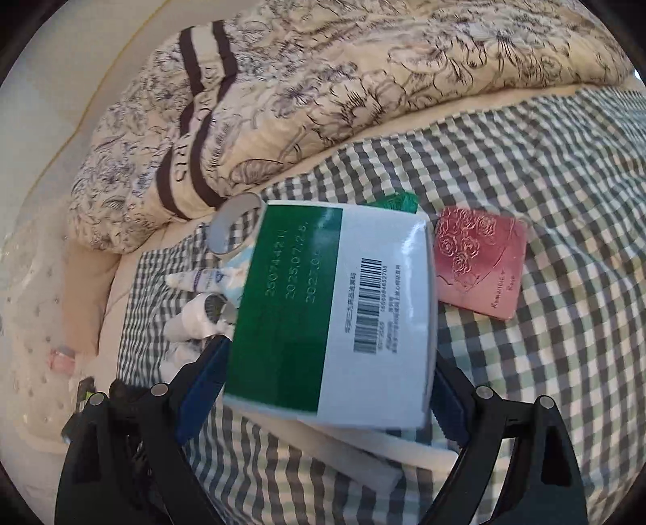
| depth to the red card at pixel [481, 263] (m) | 0.137 |
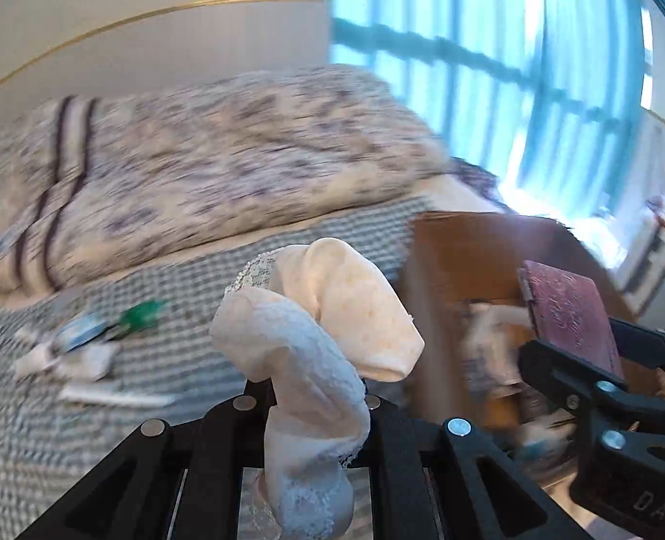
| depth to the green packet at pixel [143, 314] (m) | 0.347 |
